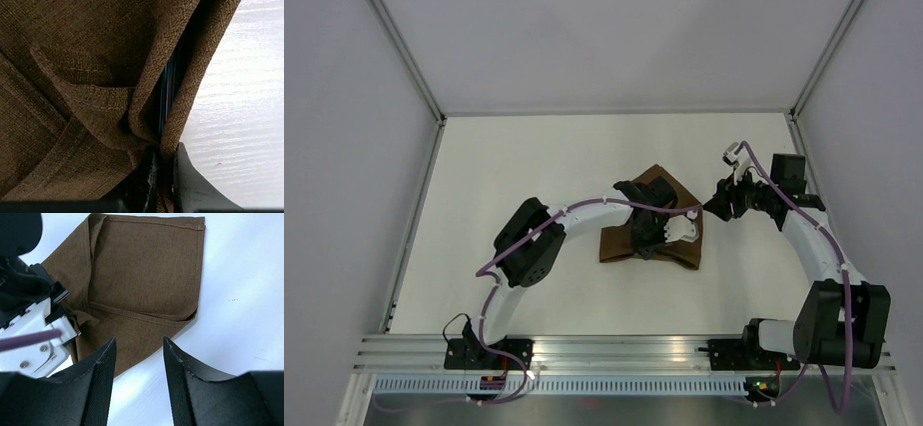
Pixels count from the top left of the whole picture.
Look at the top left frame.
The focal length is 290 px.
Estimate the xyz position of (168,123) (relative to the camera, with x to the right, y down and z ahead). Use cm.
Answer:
(1.2, 0.7, 12.6)

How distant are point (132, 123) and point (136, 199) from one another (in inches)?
2.07

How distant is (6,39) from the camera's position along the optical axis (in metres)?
0.124

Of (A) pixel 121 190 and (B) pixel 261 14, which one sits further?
(B) pixel 261 14

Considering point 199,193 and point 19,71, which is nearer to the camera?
point 199,193

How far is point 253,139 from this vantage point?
0.528 feet

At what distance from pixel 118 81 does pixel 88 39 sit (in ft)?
0.073

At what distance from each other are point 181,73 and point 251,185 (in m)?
0.097

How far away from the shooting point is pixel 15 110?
13.9cm

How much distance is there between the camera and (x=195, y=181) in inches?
3.64

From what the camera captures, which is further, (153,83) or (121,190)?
(153,83)

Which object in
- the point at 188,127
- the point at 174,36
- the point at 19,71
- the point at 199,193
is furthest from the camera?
the point at 188,127

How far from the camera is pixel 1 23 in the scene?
0.397 ft

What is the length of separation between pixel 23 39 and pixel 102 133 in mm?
51

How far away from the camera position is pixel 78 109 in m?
0.125

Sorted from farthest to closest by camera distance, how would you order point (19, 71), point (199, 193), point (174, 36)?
point (19, 71)
point (174, 36)
point (199, 193)

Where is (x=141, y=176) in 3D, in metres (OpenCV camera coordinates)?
(0.000, 0.024, 0.099)

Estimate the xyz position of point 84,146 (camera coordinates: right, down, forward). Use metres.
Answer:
(-0.028, 0.020, 0.147)

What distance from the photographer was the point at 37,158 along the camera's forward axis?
150 mm

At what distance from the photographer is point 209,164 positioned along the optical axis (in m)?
0.165

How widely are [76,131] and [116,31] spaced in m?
0.051

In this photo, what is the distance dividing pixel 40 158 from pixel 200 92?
0.087 metres

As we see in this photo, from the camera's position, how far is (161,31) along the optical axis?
111 millimetres
